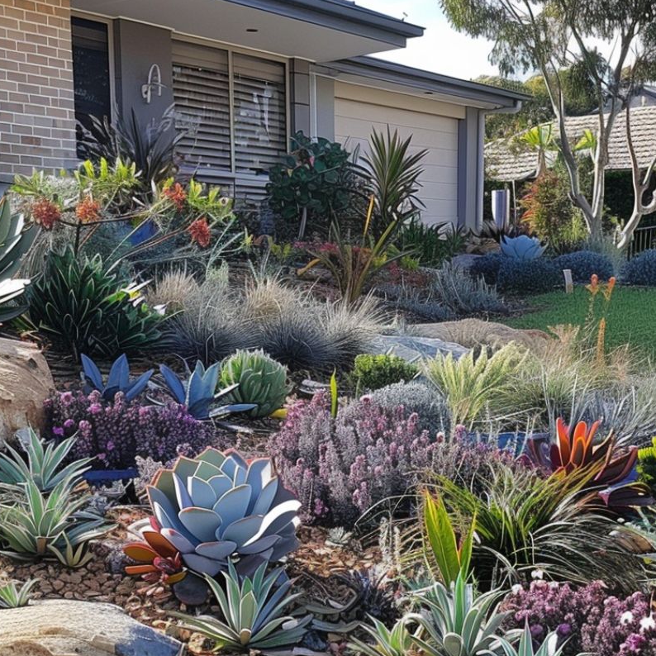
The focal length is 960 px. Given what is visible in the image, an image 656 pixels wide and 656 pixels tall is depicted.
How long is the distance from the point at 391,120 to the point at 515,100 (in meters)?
2.96

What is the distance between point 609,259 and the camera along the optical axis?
14.3m

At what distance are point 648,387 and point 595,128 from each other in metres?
25.1

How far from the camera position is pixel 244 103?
44.5 ft

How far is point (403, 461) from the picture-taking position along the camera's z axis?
3.99 m

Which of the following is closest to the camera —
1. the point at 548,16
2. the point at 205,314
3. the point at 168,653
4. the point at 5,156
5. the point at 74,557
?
the point at 168,653

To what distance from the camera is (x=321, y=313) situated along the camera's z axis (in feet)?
23.5

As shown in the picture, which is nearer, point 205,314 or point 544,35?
point 205,314

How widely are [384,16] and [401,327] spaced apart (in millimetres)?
5780

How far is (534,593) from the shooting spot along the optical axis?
3.05 m

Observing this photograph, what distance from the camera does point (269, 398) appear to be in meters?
5.34

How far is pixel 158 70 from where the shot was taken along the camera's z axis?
1175 centimetres

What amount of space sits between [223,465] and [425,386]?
82.1 inches

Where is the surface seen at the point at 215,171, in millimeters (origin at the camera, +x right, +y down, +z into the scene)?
(-1510, -2095, 12928)

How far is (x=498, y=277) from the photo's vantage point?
12.2 meters

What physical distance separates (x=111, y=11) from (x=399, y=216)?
4.18 metres

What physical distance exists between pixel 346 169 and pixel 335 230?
2774 mm

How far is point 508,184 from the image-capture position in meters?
28.8

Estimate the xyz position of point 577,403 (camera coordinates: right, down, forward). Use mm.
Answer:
(1300, 394, 5027)

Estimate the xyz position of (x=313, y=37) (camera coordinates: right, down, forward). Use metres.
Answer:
(-0.19, -3.74, 12.48)

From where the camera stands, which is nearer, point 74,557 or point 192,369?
point 74,557

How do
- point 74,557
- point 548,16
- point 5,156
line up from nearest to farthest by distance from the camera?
point 74,557, point 5,156, point 548,16
